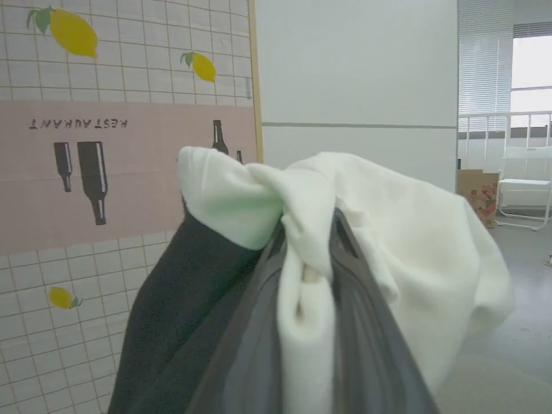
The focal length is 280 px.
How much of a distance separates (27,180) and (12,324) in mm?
286

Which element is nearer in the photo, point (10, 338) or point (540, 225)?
point (10, 338)

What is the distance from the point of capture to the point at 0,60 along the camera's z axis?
50.4 cm

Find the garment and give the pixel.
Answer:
(394,230)

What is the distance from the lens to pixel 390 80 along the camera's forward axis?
3.447ft

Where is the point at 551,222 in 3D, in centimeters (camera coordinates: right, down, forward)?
(241.8, 14.4, 224.8)

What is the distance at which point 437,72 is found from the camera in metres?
1.160

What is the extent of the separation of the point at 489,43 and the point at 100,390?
12.067ft

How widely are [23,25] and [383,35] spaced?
3.390 feet

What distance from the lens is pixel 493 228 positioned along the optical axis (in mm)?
2245

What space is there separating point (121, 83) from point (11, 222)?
336 millimetres

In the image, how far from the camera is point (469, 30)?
8.218 ft

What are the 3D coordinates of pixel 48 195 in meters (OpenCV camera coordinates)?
(-0.437, -0.023, 0.571)

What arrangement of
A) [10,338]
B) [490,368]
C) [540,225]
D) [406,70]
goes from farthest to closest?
[540,225], [406,70], [10,338], [490,368]

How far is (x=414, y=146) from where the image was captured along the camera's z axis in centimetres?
118.1

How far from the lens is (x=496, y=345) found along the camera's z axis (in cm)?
99.9

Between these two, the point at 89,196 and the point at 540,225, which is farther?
the point at 540,225

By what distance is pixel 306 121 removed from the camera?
902 mm
